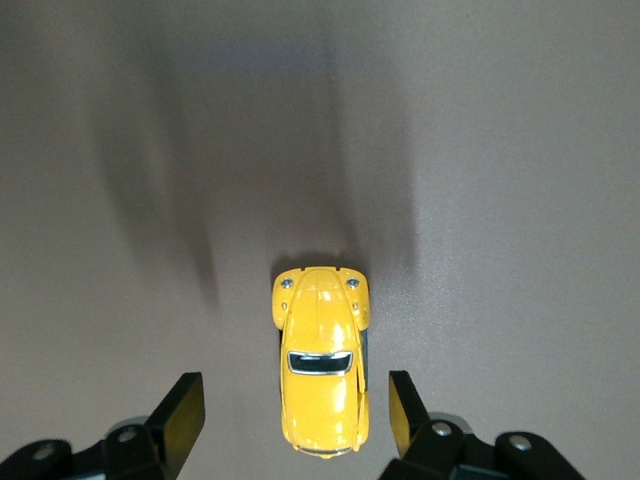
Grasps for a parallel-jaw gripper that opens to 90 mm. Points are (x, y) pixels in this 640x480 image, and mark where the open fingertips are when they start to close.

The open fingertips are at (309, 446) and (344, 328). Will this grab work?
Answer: No

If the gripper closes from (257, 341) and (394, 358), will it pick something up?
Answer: Yes

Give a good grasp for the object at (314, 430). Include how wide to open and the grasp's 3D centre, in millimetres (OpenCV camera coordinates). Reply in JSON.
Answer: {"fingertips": [[263, 348], [385, 351]], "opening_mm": 61, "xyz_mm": [1, 54, 193]}

